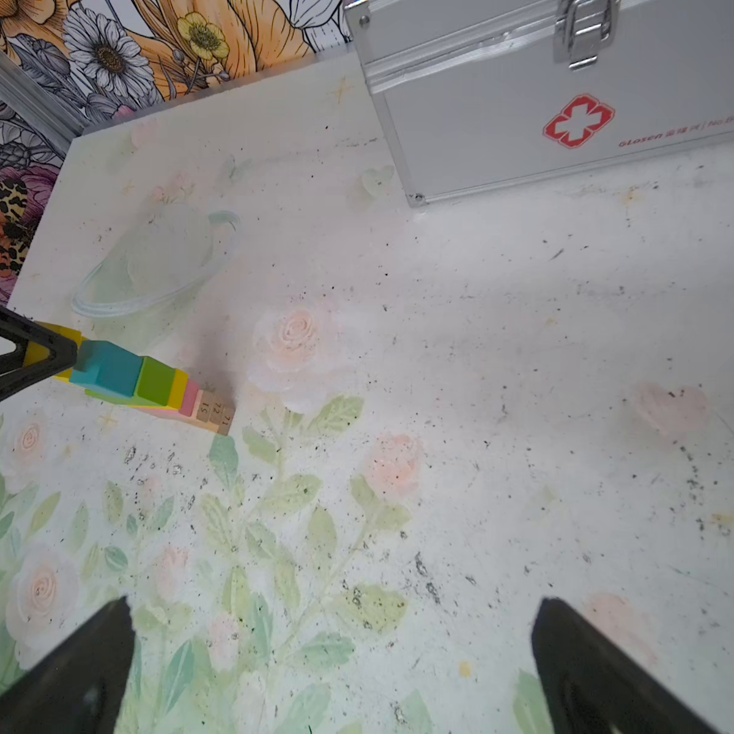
the red cross emblem at pixel x=578, y=121 horizontal offset from tool tip:
167 millimetres right
the red cross emblem at pixel x=578, y=121 vertical displacement from fingertip boresight, wrist camera:
113 millimetres up
gripper approach distance the red cross emblem at pixel x=578, y=121:
257 millimetres
